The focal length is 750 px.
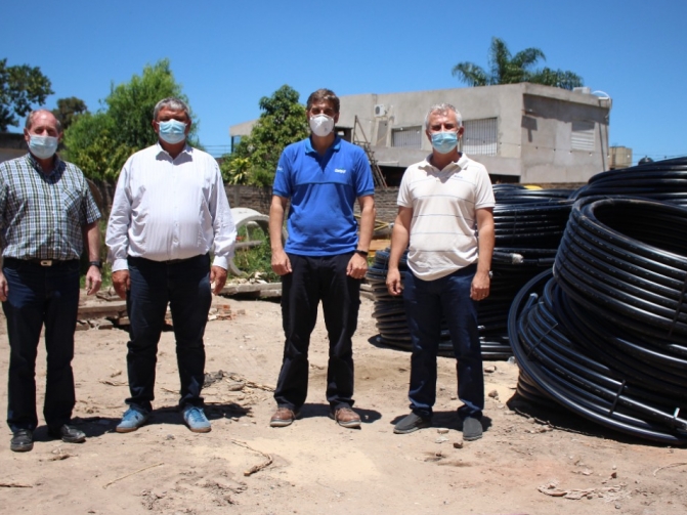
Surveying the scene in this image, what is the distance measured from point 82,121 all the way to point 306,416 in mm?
24469

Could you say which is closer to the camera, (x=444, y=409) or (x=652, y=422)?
(x=652, y=422)

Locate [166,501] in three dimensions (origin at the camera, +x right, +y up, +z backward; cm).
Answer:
(-78, -108, -340)

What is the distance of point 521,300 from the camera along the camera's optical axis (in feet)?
19.7

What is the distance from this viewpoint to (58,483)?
11.9ft

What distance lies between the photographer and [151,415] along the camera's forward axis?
4.71 metres

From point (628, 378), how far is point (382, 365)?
2692 millimetres

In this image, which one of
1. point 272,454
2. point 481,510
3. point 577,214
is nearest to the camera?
point 481,510

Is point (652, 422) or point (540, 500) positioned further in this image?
point (652, 422)

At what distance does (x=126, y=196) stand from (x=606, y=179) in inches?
149

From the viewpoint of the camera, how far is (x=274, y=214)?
15.3 ft

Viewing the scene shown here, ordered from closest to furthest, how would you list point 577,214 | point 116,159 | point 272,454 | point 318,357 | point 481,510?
point 481,510
point 272,454
point 577,214
point 318,357
point 116,159

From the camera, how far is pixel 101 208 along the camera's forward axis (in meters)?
14.6

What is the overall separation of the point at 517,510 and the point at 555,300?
2123 mm

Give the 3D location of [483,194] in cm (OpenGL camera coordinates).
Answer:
(83, 38, -439)

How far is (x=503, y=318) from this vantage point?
6.82 metres

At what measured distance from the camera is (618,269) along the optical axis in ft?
14.2

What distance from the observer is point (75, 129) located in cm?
2701

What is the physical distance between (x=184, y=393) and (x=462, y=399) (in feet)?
5.56

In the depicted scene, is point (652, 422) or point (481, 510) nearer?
point (481, 510)

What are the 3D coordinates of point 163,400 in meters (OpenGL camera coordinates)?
(-1.25, -1.00, -5.31)

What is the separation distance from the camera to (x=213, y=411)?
5009 millimetres

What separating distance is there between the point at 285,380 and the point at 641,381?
2139 millimetres
